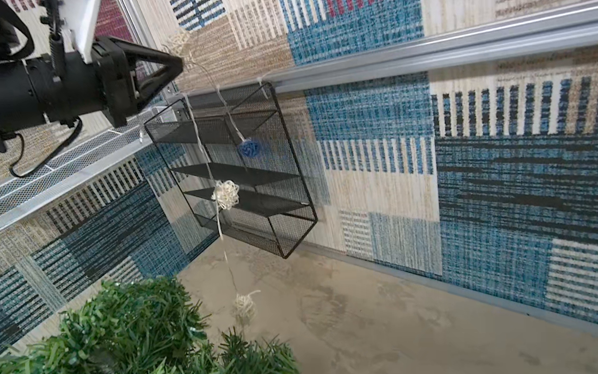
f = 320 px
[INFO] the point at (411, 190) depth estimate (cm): 60.2
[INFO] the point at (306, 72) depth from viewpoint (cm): 52.8
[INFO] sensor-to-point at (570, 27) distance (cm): 35.9
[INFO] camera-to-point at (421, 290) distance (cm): 61.4
